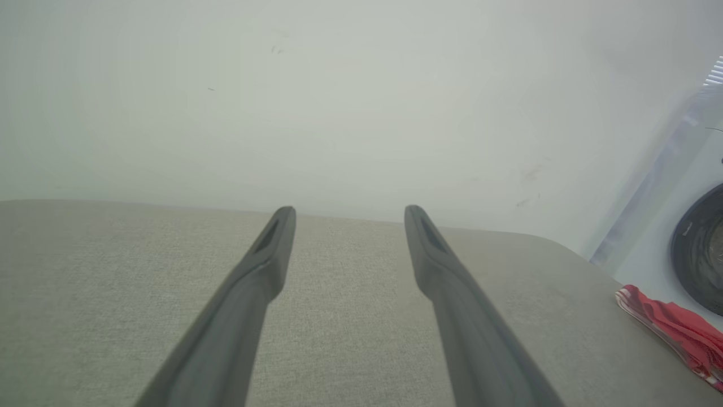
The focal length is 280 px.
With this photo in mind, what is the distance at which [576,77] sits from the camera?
689mm

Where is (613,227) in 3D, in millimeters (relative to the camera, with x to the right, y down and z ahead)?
(955, 131, 1019)

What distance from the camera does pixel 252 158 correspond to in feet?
1.91

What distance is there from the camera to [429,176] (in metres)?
0.71

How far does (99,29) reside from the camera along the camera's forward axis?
1.401ft

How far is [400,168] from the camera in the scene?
2.243 feet

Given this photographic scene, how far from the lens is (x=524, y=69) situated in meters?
0.65

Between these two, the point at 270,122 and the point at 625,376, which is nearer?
the point at 625,376

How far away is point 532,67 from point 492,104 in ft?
0.41

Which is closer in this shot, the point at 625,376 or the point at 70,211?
the point at 625,376

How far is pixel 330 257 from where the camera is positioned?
0.38 m

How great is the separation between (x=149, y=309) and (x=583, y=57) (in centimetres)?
96.7

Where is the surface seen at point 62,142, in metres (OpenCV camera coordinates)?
(-0.550, -0.093, 0.482)

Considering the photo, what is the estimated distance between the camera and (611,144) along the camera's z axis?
2.708 feet

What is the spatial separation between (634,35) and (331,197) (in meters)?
0.88

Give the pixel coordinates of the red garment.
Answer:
[672,322]

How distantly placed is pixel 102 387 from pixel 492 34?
784 mm

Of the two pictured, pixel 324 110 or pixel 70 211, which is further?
pixel 324 110
